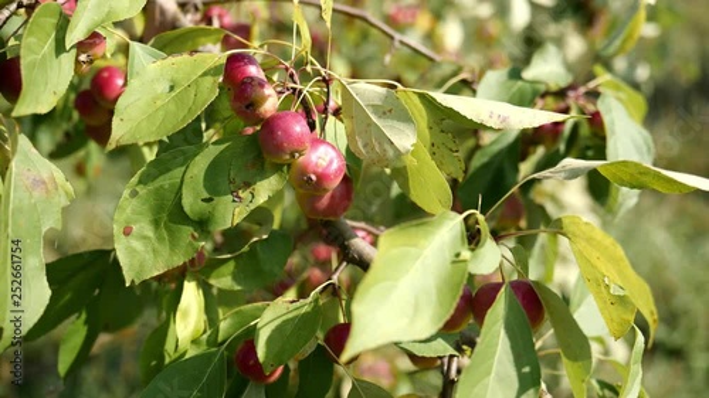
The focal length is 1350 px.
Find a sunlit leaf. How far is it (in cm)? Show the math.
Location: (409, 283)
Endpoints: (346, 360), (458, 214)
Size in the image = √((458 − 346)² + (360 − 214)²) = 184 px
Real size ≈ 6.6 cm
Distance from the camera = focal length × real size / size in the image = 1350 × 6.6 / 184 = 48.4 cm
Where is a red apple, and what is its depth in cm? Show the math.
Location: (519, 293)
Endpoints: (472, 298), (543, 306)
Size in the image = √((543 − 472)² + (306 − 298)²) = 71 px
Real size ≈ 3.1 cm
Distance from the camera = focal length × real size / size in the image = 1350 × 3.1 / 71 = 58.9 cm
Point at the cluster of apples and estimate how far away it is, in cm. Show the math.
Location: (289, 140)
Endpoints: (227, 58), (343, 213)
Size in the image = √((343 − 227)² + (213 − 58)²) = 194 px
Real size ≈ 8.1 cm
Distance from the camera = focal length × real size / size in the image = 1350 × 8.1 / 194 = 56.4 cm
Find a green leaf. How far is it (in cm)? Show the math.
Location: (491, 112)
Endpoints: (406, 89), (572, 116)
Size in the image = √((572 − 406)² + (116 − 89)²) = 168 px
Real size ≈ 7.0 cm
Distance from the camera = focal length × real size / size in the image = 1350 × 7.0 / 168 = 56.2 cm
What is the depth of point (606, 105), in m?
0.757
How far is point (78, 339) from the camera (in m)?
0.713
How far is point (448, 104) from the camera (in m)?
0.560
